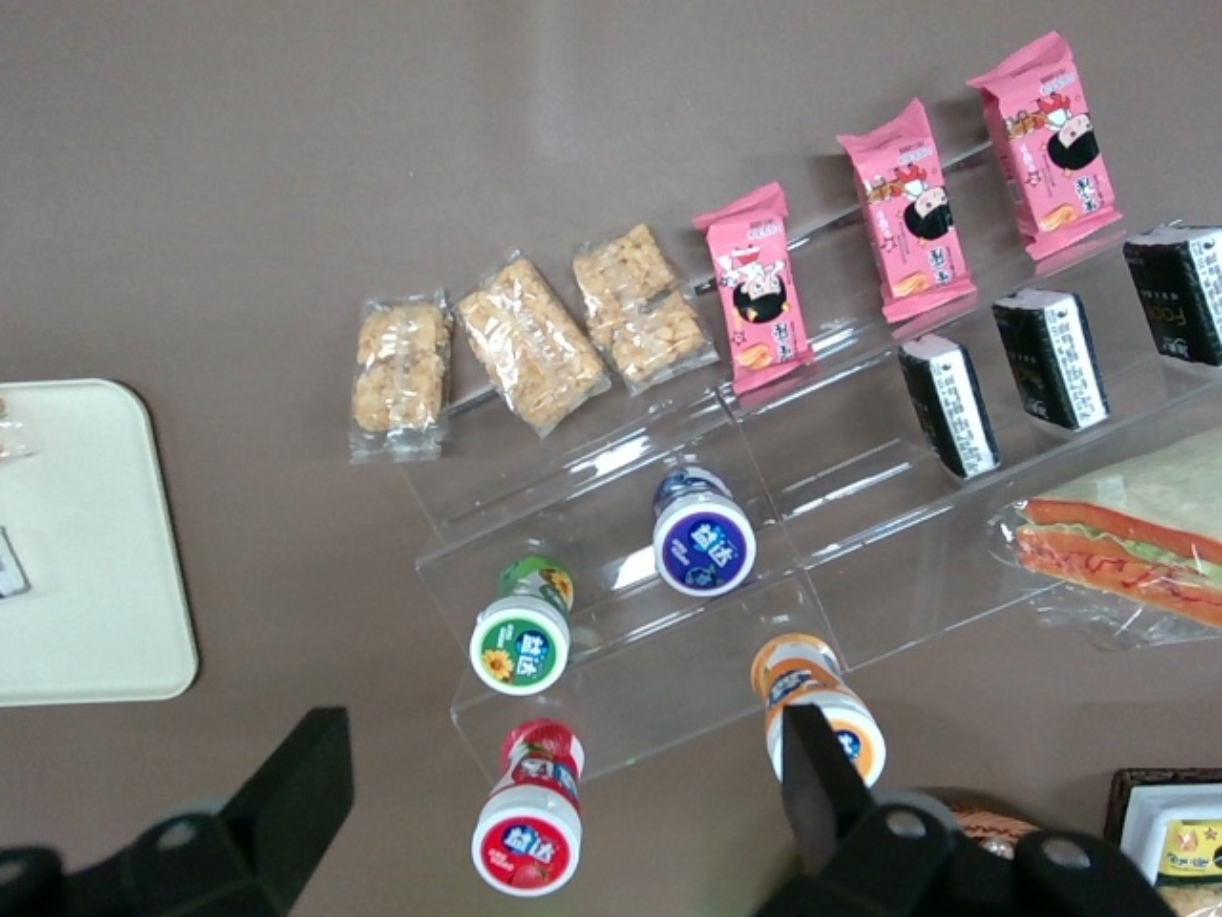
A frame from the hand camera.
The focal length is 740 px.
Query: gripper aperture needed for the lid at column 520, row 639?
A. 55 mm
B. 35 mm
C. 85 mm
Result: A. 55 mm
